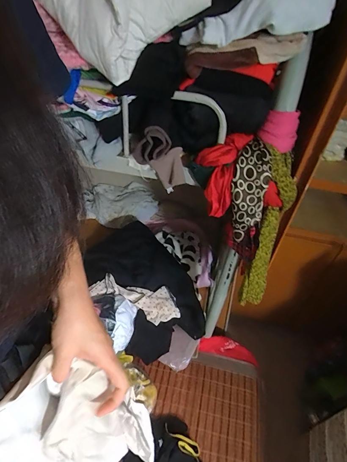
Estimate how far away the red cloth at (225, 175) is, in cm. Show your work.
Endpoints: (238, 133), (210, 216)
True size ≈ 21.4 cm
Size in pixels = sqrt((238 - 210)^2 + (216 - 133)^2) = 88 px
Focal length ≈ 270 px
Distance from the camera = focal length * true size / size in pixels = 270 * 21.4 / 88 = 65.7 cm
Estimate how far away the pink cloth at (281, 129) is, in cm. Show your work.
Endpoints: (281, 111), (281, 153)
True size ≈ 9.6 cm
Size in pixels = 153 - 111 = 42 px
Distance from the camera = focal length * true size / size in pixels = 270 * 9.6 / 42 = 61.7 cm
